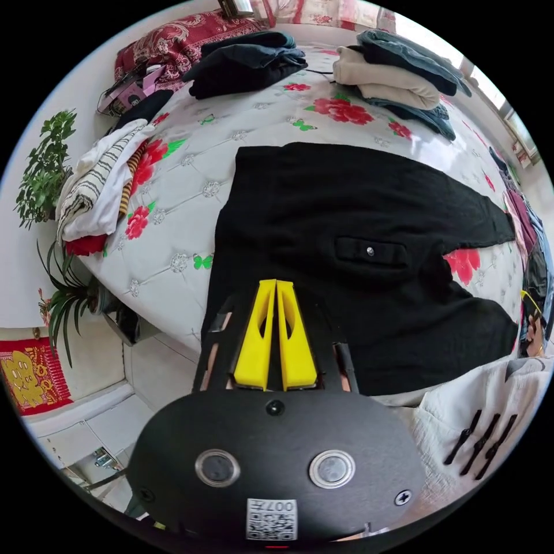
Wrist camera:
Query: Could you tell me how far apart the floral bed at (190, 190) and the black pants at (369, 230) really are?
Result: 11.2 in
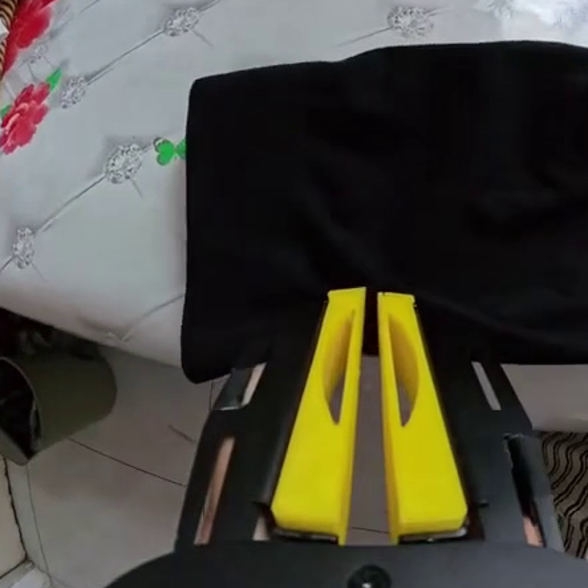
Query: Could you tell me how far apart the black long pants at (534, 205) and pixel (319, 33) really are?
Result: 7.3 in
